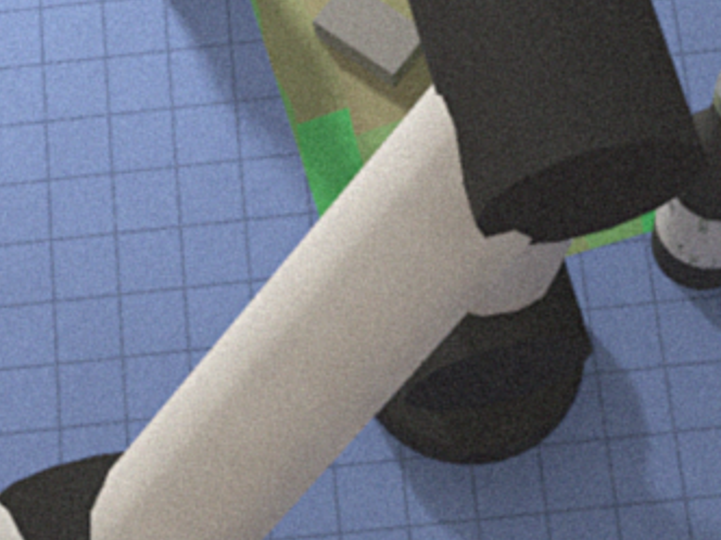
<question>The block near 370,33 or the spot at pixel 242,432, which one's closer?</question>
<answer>the spot at pixel 242,432</answer>
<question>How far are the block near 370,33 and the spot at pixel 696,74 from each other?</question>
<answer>20.4 centimetres</answer>
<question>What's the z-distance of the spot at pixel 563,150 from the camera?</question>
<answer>89.1 centimetres</answer>
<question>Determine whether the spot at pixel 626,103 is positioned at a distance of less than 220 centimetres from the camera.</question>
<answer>yes</answer>
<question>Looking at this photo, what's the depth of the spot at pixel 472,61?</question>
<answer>92.2 centimetres</answer>
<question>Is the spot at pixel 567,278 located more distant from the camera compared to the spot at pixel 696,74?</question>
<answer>no</answer>
